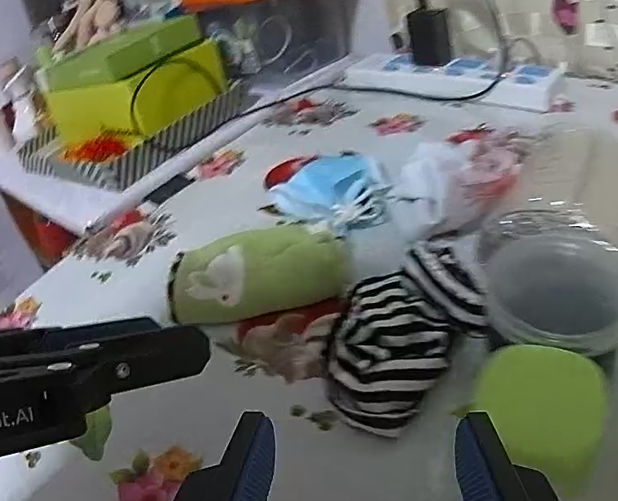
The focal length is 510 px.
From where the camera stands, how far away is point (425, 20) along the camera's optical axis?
0.525 metres

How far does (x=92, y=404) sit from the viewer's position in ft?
0.429

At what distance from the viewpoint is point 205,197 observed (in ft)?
1.534

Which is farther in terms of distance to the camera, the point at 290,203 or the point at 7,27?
the point at 7,27

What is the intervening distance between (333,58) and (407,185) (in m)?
0.492

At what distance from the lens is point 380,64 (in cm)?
60.5

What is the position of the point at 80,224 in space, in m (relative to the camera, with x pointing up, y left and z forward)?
(0.032, 0.244, 0.508)

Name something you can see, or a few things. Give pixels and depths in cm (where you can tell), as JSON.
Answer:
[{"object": "green tub", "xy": [538, 414], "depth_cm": 15.4}, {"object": "striped cloth", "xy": [387, 364], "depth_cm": 23.2}, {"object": "clear jar", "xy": [562, 281]}]

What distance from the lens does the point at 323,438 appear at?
0.235m

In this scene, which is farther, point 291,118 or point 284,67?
point 284,67

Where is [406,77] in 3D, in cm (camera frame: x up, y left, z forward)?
(20.2, -10.9, 55.8)

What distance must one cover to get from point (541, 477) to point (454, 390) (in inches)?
6.24

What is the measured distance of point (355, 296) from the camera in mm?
273

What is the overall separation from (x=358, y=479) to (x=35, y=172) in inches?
27.06

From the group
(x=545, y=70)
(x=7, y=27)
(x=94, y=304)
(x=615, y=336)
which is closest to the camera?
(x=615, y=336)

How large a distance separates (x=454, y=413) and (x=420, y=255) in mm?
87

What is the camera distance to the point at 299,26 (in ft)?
2.261

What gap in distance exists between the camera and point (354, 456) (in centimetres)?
22.3
